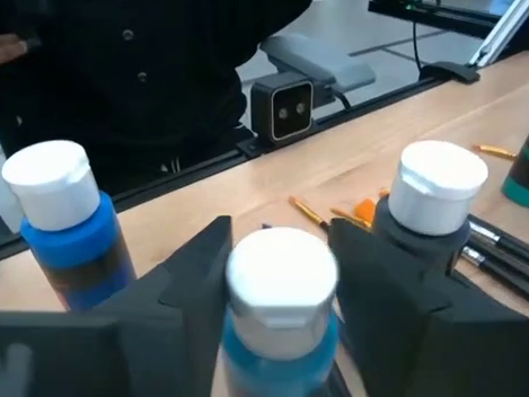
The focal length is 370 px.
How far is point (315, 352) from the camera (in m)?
0.092
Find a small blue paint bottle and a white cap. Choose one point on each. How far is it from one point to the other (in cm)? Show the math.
Small blue paint bottle: pixel (70, 232), depth ≈ 13.2 cm
White cap: pixel (47, 176), depth ≈ 12.0 cm
Difference across the image ≈ 2.0 cm
Depth difference = 13.2 − 12.0 = 1.2 cm
Distance = √(difference across the image² + depth difference²) = √(2.0² + 1.2²) = 2.3 cm
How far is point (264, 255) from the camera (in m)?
0.089
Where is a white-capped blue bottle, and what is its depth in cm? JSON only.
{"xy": [281, 321], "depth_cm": 8.1}
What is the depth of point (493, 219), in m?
0.241
